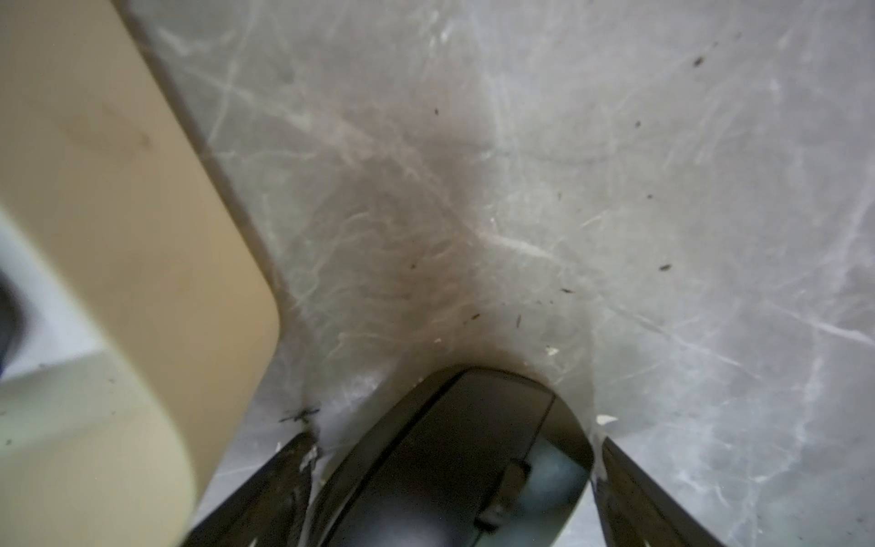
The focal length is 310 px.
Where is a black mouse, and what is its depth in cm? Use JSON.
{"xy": [469, 470], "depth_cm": 7.4}
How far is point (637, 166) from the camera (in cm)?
7.4
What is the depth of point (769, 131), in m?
0.07
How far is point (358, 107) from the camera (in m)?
0.07
